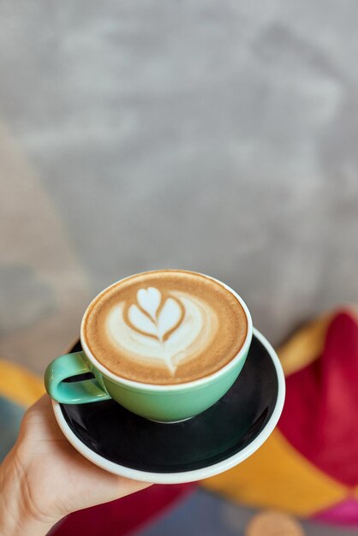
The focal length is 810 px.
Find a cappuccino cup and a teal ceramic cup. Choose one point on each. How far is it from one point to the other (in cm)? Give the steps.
Cappuccino cup: at (158, 345), depth: about 48.5 cm
Teal ceramic cup: at (140, 391), depth: about 46.3 cm
Difference in the image plane: about 2.6 cm
Depth difference = 48.5 - 46.3 = 2.2 cm
Total distance = sqrt(difference in the image plane^2 + depth difference^2) = sqrt(2.6^2 + 2.2^2) = 3.4 cm
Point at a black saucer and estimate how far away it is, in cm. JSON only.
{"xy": [188, 434], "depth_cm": 49.8}
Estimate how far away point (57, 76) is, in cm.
65.7
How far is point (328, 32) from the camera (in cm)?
66.5
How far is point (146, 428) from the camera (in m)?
0.504
